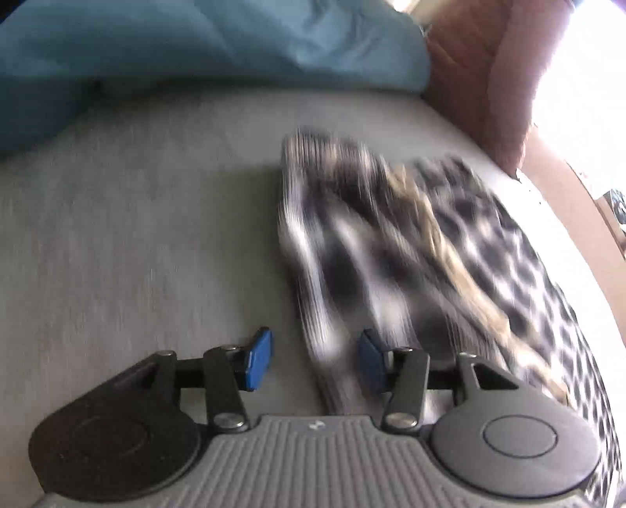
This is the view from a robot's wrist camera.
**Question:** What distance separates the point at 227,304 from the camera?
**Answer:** 0.149 m.

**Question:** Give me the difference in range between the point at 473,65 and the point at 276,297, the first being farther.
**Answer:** 0.290 m.

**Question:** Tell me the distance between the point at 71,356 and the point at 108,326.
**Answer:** 0.026 m.

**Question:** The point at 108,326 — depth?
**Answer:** 0.114 m.

